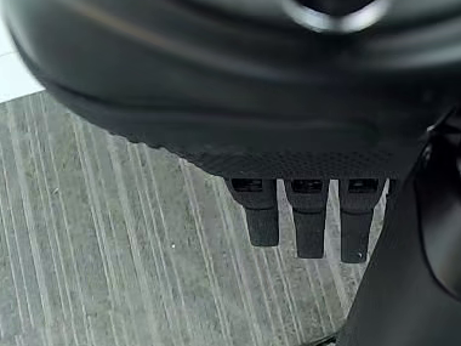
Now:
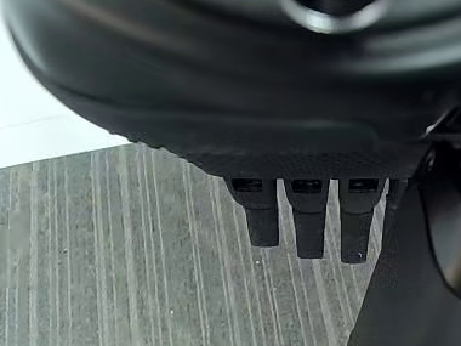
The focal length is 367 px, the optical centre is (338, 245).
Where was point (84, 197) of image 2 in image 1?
[66, 134]
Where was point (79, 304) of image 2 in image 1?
[80, 244]
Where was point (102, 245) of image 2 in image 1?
[93, 184]
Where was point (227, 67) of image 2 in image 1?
on the gripper
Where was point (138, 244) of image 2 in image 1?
[130, 180]
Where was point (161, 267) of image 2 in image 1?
[157, 202]
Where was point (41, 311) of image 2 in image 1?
[44, 253]
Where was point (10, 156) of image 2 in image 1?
out of view
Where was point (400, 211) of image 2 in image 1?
on the gripper
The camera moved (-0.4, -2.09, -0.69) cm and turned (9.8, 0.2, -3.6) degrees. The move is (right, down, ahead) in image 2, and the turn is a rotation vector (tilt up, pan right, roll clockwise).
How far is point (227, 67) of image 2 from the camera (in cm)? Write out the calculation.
In image 1: it moves with the camera, so can't triangulate
Depth: about 4.9 cm
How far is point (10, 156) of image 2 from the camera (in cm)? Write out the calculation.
In image 1: out of view, so can't triangulate
Depth: about 64.9 cm
